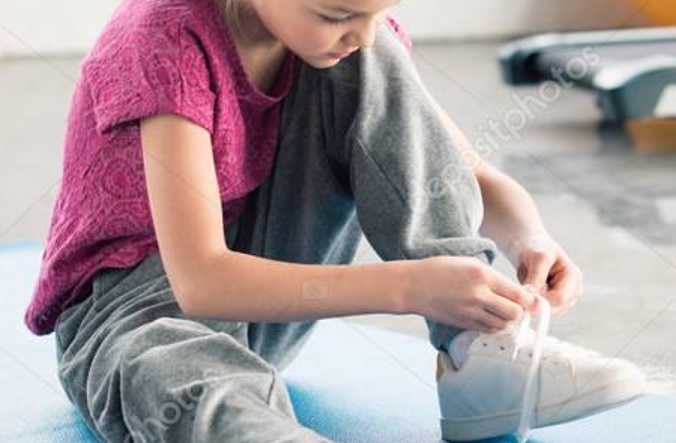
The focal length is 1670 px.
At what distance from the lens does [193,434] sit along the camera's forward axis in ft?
4.71

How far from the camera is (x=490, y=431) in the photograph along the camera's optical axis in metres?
1.64

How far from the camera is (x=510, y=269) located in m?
2.64

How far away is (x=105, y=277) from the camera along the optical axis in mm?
1678

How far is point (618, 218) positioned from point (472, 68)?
246 cm

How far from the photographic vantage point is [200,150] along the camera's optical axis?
1.52 metres

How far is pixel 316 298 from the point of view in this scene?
4.89ft

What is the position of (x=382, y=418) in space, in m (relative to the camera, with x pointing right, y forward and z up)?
(0.05, 1.78, -0.21)

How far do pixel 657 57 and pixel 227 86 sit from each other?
7.62 ft

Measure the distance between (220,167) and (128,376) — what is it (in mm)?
226

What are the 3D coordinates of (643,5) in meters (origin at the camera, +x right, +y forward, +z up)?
(1.09, 5.92, 0.77)

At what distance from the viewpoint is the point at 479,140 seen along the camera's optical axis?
3.96 m

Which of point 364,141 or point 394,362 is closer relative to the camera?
point 364,141

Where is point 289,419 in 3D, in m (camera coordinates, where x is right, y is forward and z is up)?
(-0.04, 1.43, -0.17)

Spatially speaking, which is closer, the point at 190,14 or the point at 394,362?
the point at 190,14

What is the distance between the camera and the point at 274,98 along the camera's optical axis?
164cm

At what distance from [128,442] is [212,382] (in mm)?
183

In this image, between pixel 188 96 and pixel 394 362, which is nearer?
pixel 188 96

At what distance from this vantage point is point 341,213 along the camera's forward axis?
170 cm

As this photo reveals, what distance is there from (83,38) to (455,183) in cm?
453

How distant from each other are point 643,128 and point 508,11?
7.62 ft
